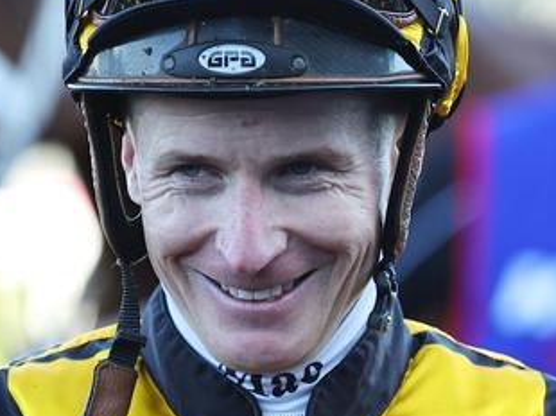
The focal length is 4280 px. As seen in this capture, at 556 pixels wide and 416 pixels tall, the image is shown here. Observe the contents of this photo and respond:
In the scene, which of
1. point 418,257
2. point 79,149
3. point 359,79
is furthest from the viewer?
point 79,149

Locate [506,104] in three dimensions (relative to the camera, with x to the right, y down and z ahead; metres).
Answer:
(0.60, -0.27, 11.29)

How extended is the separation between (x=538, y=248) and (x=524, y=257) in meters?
0.04

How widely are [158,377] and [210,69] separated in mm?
543

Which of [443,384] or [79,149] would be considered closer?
[443,384]

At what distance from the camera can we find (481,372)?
487cm

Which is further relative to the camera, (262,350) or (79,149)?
(79,149)

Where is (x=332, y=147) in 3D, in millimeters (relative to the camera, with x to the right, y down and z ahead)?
(57, -63, 4486)

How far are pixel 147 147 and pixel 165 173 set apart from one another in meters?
0.07

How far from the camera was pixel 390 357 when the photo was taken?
4804mm

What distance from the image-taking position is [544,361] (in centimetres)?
943

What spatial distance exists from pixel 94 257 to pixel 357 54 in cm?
738

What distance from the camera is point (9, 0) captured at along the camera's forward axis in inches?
462

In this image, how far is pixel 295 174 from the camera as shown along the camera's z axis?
449cm

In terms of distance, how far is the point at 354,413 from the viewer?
184 inches

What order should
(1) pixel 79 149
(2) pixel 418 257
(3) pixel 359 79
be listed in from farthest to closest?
(1) pixel 79 149, (2) pixel 418 257, (3) pixel 359 79

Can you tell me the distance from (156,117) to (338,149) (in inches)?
8.1

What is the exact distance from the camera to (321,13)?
4417 mm

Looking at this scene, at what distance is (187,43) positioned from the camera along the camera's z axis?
4.39 meters

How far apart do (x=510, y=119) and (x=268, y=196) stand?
17.6 ft

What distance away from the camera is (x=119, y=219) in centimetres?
493

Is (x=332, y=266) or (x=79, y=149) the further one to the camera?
(x=79, y=149)

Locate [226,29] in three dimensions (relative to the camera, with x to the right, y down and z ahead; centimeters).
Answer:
(-5, -18, 438)
